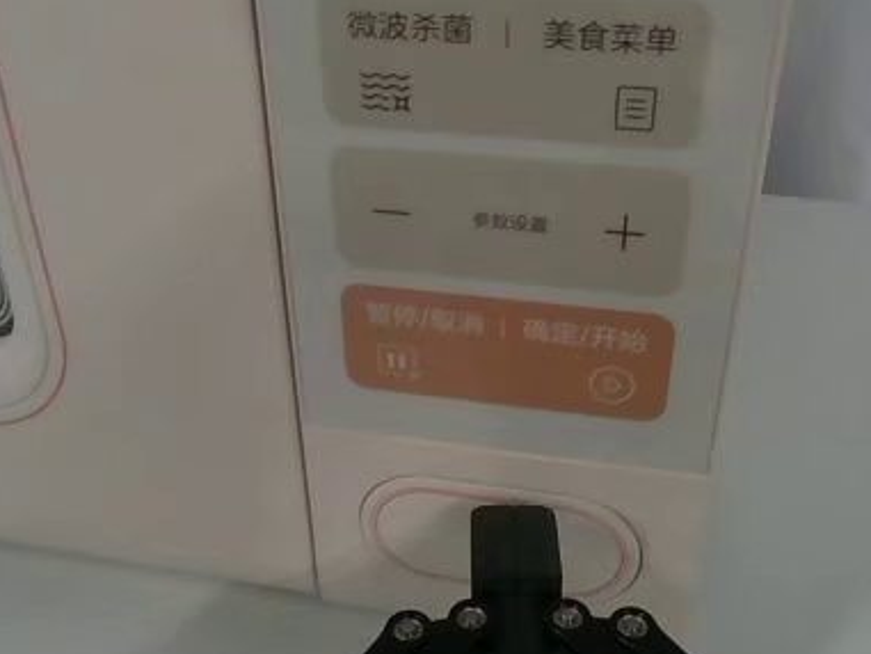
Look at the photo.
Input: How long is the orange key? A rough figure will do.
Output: roughly 59 millimetres
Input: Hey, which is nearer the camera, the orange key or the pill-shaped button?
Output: the orange key
